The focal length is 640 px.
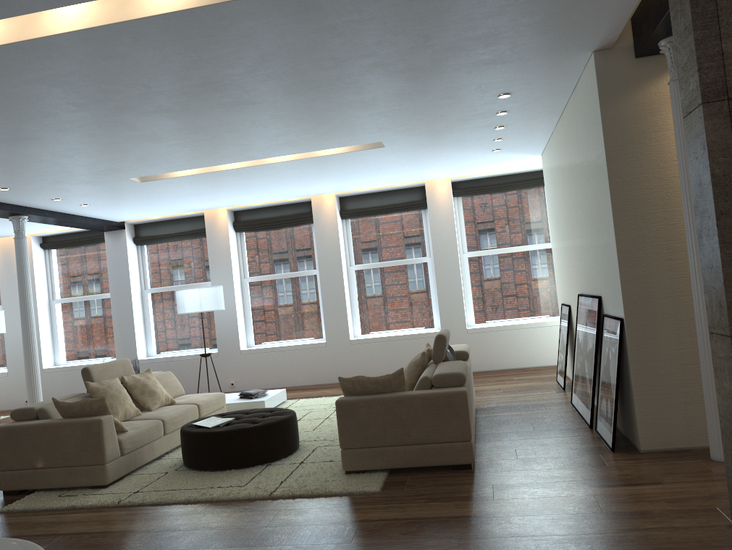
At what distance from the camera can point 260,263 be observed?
10860 mm

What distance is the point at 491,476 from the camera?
4.52 meters

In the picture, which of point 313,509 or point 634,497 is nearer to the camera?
point 634,497

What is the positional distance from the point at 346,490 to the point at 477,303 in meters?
6.11

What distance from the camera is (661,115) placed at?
15.5ft

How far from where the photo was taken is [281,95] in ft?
16.6

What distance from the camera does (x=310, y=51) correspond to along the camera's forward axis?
4.23m

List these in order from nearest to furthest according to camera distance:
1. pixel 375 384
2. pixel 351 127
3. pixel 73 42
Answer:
pixel 73 42, pixel 375 384, pixel 351 127

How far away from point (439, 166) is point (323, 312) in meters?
3.08

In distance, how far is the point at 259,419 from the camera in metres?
5.73

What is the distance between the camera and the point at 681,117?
4.39m

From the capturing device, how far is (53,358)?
450 inches

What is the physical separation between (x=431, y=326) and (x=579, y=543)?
7.08 meters

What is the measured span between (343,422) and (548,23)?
3149mm

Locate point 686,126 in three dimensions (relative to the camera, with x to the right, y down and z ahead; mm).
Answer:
(1490, -690, 2986)

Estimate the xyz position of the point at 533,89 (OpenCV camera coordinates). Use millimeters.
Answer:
(1467, -1626, 5636)

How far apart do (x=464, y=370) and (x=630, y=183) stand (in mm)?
1893

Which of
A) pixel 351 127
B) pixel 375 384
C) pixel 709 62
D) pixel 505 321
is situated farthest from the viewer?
pixel 505 321

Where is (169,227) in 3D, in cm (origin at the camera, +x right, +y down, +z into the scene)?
(-339, -82, 1105)

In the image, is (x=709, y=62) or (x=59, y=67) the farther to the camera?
(x=59, y=67)

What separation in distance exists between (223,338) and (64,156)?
490cm

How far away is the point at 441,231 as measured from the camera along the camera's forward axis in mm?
9971

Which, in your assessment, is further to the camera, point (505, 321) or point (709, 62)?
point (505, 321)
